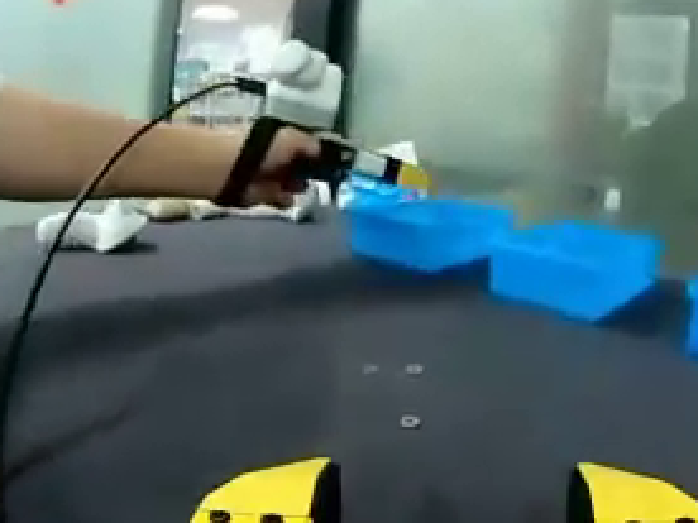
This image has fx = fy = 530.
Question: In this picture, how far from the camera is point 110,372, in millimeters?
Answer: It's about 301 mm away.

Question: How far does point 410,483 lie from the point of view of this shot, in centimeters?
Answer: 21.7 cm from the camera.

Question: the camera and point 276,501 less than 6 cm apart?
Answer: no

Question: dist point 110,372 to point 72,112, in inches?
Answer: About 8.1 in, straight-line.

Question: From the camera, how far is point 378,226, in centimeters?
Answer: It's roughly 56.7 cm from the lens.

